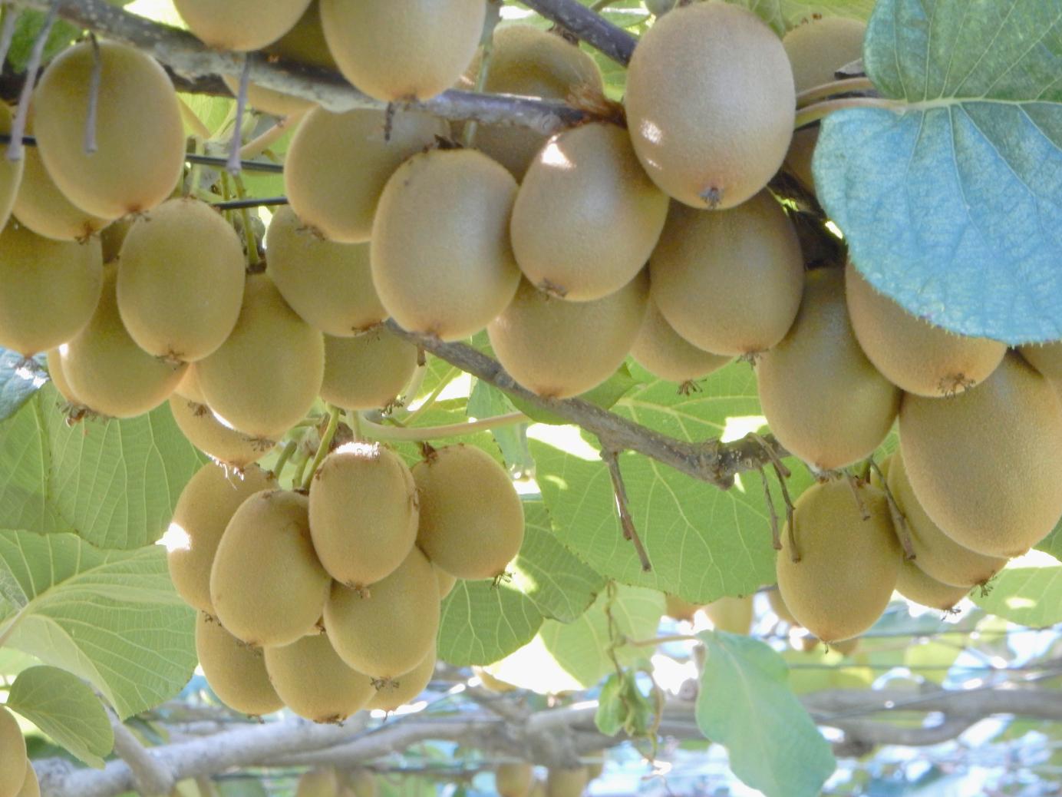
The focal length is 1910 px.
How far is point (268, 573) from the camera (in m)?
0.700
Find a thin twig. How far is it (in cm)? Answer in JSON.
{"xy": [624, 506], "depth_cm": 75.5}
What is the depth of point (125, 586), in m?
0.940
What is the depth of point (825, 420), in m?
0.606
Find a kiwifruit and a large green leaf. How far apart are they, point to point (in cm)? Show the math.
Kiwifruit: pixel (824, 381), depth ≈ 60.4 cm
Large green leaf: pixel (668, 498), depth ≈ 86.5 cm
Gap across the image ≈ 5.9 cm
Depth gap = 86.5 - 60.4 = 26.1 cm
Total distance = √(gap across the image² + depth gap²) = √(5.9² + 26.1²) = 26.8 cm
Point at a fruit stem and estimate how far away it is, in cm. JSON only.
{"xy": [437, 429], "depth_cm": 79.5}
